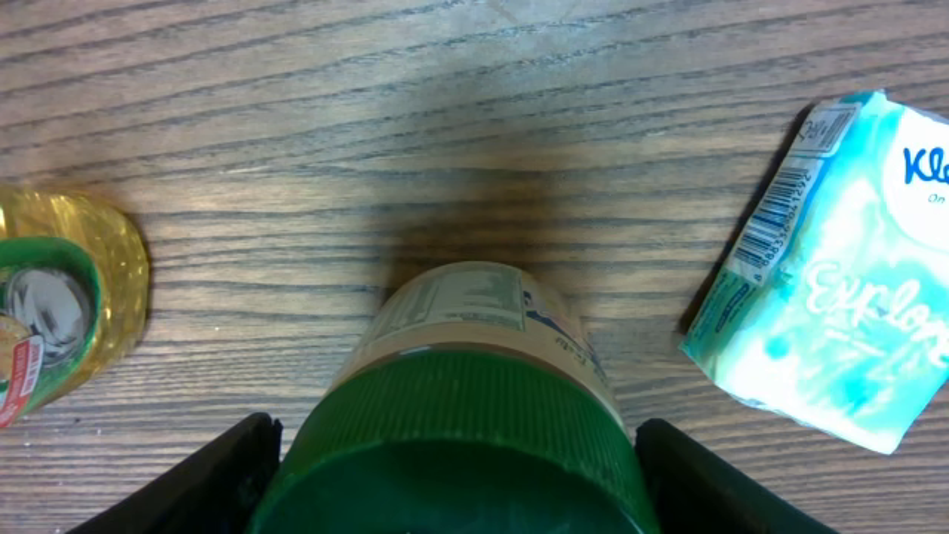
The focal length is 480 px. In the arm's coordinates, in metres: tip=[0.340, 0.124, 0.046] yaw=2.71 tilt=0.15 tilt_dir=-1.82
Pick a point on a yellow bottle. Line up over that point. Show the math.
Yellow bottle: pixel (74, 260)
Spot straight below the gripper: (475, 330)
Error right in the picture ≈ -0.103 m
Error up in the picture ≈ 0.027 m
Picture right, in the arm's axes = (cos(yaw), sin(yaw)) = (cos(2.71), sin(2.71)) = (-0.908, 0.418)
Picture up, in the arm's axes = (-sin(yaw), cos(yaw)) = (-0.418, -0.908)
Move = error right × picture right + error up × picture up = -0.103 × (-0.908, 0.418) + 0.027 × (-0.418, -0.908) = (0.082, -0.068) m
Target = tip + move = (0.340, 0.124) + (0.082, -0.068) = (0.422, 0.056) m
Length of the move = √(0.082² + (-0.068)²) = 0.107 m
Lined up to begin with (within 0.02 m)? 0.107 ≥ 0.02, so no
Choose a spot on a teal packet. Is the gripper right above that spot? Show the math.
Teal packet: pixel (819, 334)
Spot straight below the gripper: (475, 330)
Error right in the picture ≈ 0.083 m
Error up in the picture ≈ 0.013 m
Picture right, in the arm's axes = (cos(yaw), sin(yaw)) = (cos(2.71), sin(2.71)) = (-0.908, 0.418)
Picture up, in the arm's axes = (-sin(yaw), cos(yaw)) = (-0.418, -0.908)
Move = error right × picture right + error up × picture up = 0.083 × (-0.908, 0.418) + 0.013 × (-0.418, -0.908) = (-0.081, 0.023) m
Target = tip + move = (0.340, 0.124) + (-0.081, 0.023) = (0.259, 0.147) m
Length of the move = √((-0.081)² + 0.023²) = 0.084 m
Lined up (within 0.02 m)? 0.084 ≥ 0.02, so no
